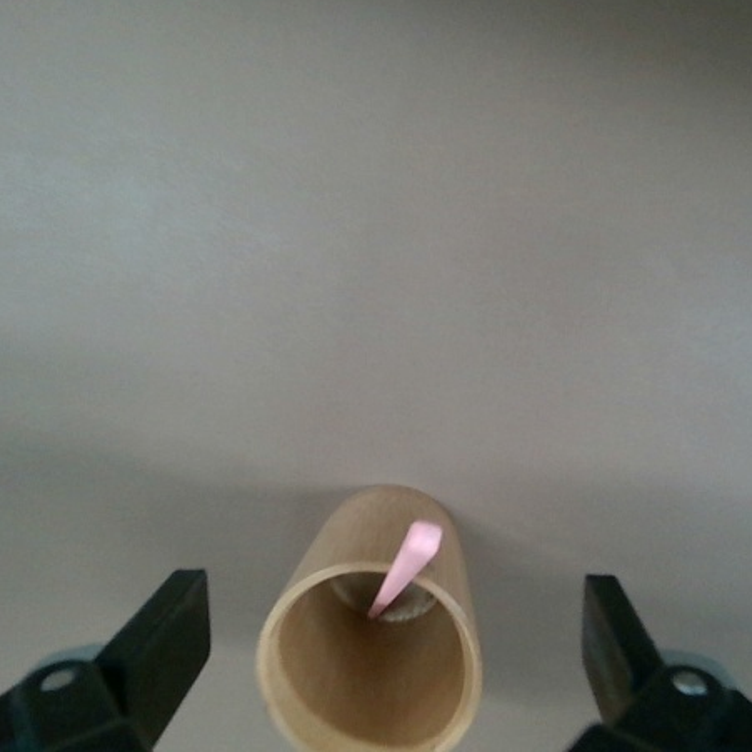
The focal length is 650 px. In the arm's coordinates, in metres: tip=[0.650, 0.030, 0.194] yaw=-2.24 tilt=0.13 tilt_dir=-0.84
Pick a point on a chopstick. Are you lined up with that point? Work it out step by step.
Chopstick: at (407, 566)
Going straight down, the gripper lands at: (408, 531)
Offset right in the picture ≈ 0.000 m
Offset up in the picture ≈ -0.014 m
Picture right, in the arm's axes = (cos(yaw), sin(yaw)) = (cos(-2.24), sin(-2.24)) = (-0.620, -0.784)
Picture up, in the arm's axes = (-sin(yaw), cos(yaw)) = (0.784, -0.620)
Move = offset right · picture right + offset up · picture up = 0.000 · (-0.620, -0.784) + (-0.014) · (0.784, -0.620) = (-0.011, 0.009) m
Target = tip + move = (0.650, 0.030) + (-0.011, 0.009) = (0.639, 0.039) m
Length of the move = √((-0.011)² + 0.009²) = 0.014 m
Lined up (within 0.02 m)? 0.014 < 0.02, so yes
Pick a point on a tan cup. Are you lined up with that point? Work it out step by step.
Tan cup: at (344, 671)
Going straight down, the gripper lands at: (408, 531)
Offset right in the picture ≈ -0.031 m
Offset up in the picture ≈ -0.080 m
Picture right, in the arm's axes = (cos(yaw), sin(yaw)) = (cos(-2.24), sin(-2.24)) = (-0.620, -0.784)
Picture up, in the arm's axes = (-sin(yaw), cos(yaw)) = (0.784, -0.620)
Move = offset right · picture right + offset up · picture up = -0.031 · (-0.620, -0.784) + (-0.080) · (0.784, -0.620) = (-0.043, 0.074) m
Target = tip + move = (0.650, 0.030) + (-0.043, 0.074) = (0.607, 0.104) m
Length of the move = √((-0.043)² + 0.074²) = 0.086 m
Lined up (within 0.02 m)? 0.086 ≥ 0.02, so no
